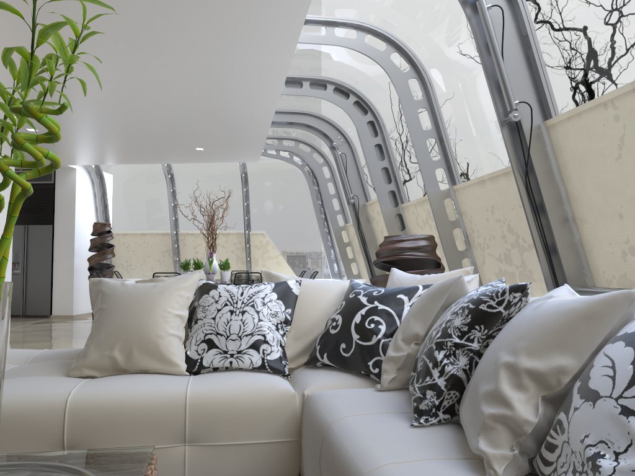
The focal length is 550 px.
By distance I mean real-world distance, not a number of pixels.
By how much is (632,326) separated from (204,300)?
79.9 inches

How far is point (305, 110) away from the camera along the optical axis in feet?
26.1

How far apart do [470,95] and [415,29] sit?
81 cm

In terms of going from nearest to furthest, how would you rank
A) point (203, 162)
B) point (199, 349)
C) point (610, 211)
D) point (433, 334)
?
point (433, 334) → point (199, 349) → point (610, 211) → point (203, 162)

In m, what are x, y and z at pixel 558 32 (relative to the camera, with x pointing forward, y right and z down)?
(3.33, 1.46, -1.24)

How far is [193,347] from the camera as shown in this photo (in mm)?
2618

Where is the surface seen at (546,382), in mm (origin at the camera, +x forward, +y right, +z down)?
(1293, 537, 340)

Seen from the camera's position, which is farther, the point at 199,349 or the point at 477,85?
the point at 477,85

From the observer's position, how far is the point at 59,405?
2148 mm

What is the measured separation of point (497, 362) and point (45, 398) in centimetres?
174

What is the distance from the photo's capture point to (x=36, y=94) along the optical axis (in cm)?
613

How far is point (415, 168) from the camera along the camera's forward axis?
608cm

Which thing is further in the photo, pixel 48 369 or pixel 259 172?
pixel 259 172

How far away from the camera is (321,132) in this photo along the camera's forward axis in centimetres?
818

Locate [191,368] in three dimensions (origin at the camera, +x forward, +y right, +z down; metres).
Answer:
(2.58, -0.59, 0.61)

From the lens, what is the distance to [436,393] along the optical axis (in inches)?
67.1

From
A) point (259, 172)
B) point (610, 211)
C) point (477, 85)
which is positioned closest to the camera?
point (610, 211)

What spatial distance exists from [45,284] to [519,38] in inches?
388

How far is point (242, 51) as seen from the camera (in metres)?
4.92

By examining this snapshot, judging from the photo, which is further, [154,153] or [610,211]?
[154,153]

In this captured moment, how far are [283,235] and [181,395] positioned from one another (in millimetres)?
9392

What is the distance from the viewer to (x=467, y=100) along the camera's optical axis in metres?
4.58

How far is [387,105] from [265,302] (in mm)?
4172
